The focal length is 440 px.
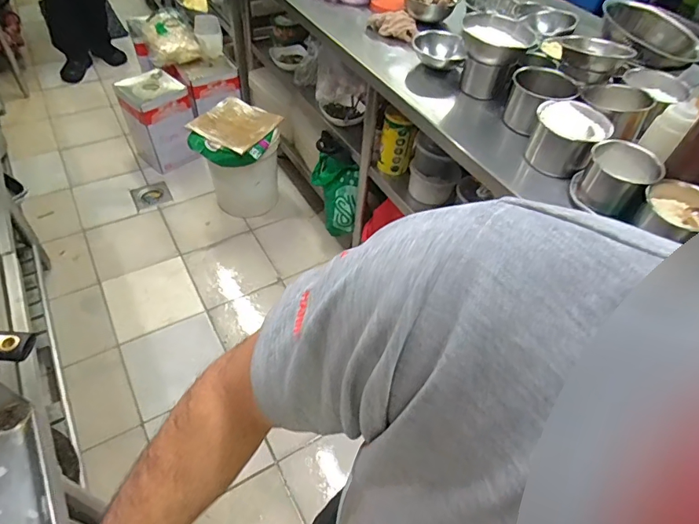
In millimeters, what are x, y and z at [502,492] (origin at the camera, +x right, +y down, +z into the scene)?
(58, 88, 169)

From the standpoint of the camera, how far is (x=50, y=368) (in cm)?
130.2

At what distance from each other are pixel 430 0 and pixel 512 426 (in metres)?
1.336

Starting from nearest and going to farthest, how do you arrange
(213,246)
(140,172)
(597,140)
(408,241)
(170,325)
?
(408,241), (597,140), (170,325), (213,246), (140,172)

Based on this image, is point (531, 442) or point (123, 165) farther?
point (123, 165)

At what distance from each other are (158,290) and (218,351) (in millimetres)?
352

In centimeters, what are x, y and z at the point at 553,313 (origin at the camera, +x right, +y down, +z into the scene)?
(7.3, 1.8, 15.8)

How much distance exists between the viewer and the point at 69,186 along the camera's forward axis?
1.943 m

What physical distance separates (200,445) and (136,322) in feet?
4.553

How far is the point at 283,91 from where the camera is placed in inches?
69.09

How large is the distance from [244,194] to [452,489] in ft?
5.705

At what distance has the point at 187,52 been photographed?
194.1cm

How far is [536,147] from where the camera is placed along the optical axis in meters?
0.863

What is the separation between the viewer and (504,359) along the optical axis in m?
0.162

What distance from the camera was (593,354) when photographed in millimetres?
154

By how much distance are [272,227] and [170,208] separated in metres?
0.467

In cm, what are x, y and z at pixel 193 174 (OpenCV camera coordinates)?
(-71.3, -40.0, 201.8)

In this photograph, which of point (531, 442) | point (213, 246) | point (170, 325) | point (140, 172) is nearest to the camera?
point (531, 442)

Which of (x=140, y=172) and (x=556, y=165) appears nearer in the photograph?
(x=556, y=165)

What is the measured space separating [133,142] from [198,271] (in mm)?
888

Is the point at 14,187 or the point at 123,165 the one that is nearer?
the point at 14,187

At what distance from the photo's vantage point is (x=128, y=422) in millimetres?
1328

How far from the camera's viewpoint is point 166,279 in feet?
5.461
